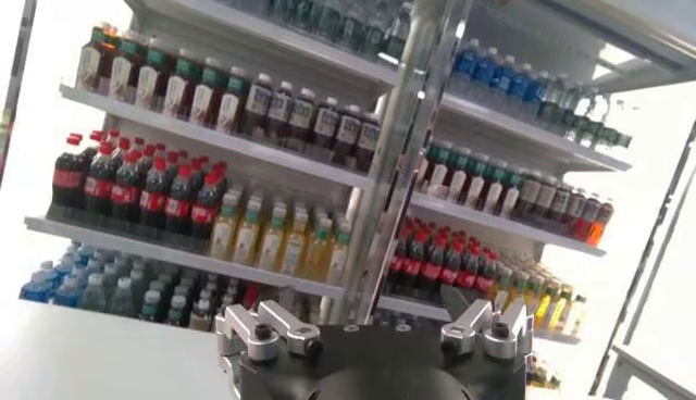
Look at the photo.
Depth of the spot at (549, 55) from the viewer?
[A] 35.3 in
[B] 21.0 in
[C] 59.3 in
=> [C] 59.3 in
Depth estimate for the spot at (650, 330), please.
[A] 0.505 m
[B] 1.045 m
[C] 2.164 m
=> [C] 2.164 m
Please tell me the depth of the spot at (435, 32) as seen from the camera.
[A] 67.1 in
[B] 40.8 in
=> [B] 40.8 in
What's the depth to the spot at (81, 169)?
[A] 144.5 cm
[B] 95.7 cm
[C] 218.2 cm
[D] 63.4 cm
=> [B] 95.7 cm
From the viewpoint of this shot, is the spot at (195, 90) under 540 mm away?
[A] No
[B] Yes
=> [A] No
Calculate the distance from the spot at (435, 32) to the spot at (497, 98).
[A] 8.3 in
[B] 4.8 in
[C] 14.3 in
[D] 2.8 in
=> [C] 14.3 in
